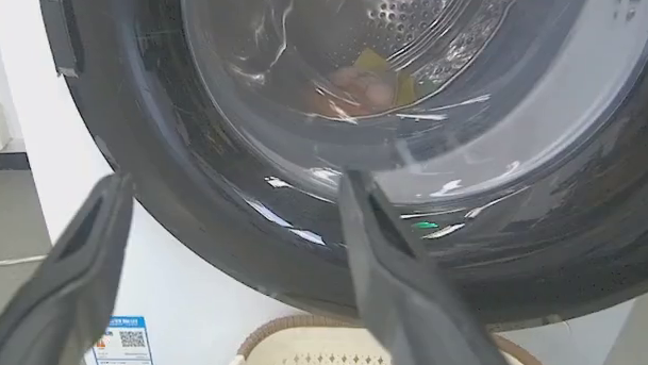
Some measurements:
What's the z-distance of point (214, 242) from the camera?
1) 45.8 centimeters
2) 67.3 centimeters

1)

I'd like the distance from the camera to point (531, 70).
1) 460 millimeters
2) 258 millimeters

1)

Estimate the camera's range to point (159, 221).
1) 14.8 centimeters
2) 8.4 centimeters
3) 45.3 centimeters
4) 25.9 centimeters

3)

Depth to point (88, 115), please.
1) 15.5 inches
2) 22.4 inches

1)

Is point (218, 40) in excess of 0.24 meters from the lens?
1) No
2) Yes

2)

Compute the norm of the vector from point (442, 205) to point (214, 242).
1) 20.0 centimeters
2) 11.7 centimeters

1)

